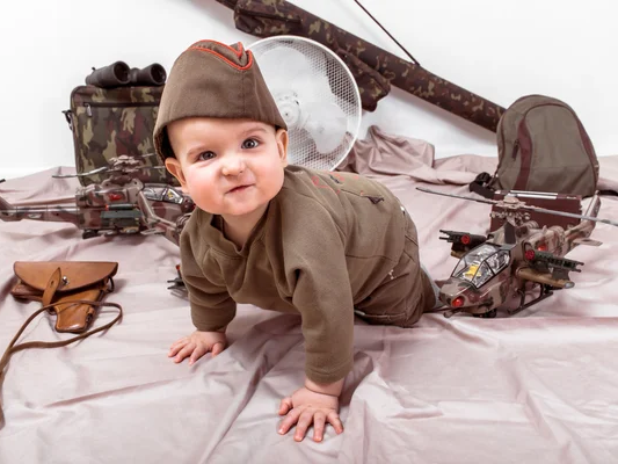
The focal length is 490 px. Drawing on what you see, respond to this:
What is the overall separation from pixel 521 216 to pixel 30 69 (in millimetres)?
2332

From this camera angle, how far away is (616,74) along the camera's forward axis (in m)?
2.54

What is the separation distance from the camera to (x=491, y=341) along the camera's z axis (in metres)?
1.05

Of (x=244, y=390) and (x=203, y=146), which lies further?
(x=244, y=390)

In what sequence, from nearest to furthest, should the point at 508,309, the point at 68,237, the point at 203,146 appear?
the point at 203,146
the point at 508,309
the point at 68,237

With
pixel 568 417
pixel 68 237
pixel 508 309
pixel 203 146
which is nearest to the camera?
pixel 203 146

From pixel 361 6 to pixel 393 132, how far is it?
0.68 meters

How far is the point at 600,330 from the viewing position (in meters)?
1.08

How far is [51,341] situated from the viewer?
1.11 metres

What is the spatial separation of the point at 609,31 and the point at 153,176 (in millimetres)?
2317

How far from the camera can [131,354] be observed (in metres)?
1.07

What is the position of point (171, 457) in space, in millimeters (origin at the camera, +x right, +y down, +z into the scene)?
(-221, 361, 791)

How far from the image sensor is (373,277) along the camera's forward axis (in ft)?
3.26

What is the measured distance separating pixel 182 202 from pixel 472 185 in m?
1.21

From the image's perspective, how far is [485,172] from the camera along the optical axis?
7.17ft

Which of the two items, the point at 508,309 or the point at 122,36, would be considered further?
the point at 122,36

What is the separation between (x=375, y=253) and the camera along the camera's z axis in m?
0.94

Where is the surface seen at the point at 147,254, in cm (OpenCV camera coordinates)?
(-52, 7, 160)

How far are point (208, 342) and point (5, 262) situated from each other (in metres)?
0.88

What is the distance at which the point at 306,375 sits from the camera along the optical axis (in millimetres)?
868

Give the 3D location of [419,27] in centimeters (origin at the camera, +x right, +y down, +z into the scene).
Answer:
(55, -102, 246)

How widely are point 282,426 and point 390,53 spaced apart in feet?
6.45

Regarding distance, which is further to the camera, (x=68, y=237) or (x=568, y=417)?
(x=68, y=237)
